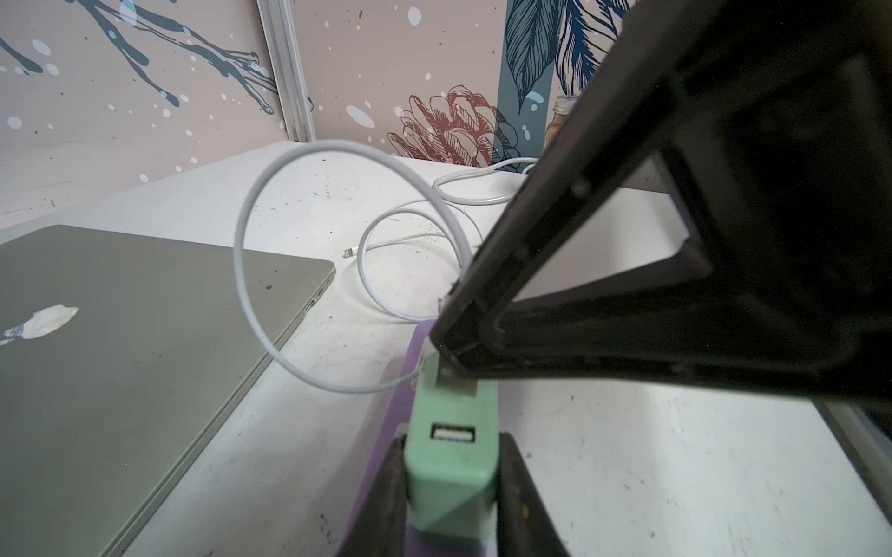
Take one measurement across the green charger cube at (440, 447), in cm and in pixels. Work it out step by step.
Real size ≈ 2.4 cm
Endpoints: (404, 446), (497, 451)
Size in pixels = √((497 − 404)² + (451 − 446)²) = 93 px
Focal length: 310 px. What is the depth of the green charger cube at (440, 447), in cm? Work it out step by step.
Depth = focal length × real size ÷ size in pixels = 310 × 2.4 ÷ 93 = 8.0 cm
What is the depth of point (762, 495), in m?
0.143
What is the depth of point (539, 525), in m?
0.063
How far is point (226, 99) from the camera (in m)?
0.559
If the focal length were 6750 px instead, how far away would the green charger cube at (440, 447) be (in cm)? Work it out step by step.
Depth = focal length × real size ÷ size in pixels = 6750 × 2.4 ÷ 93 = 174.2 cm
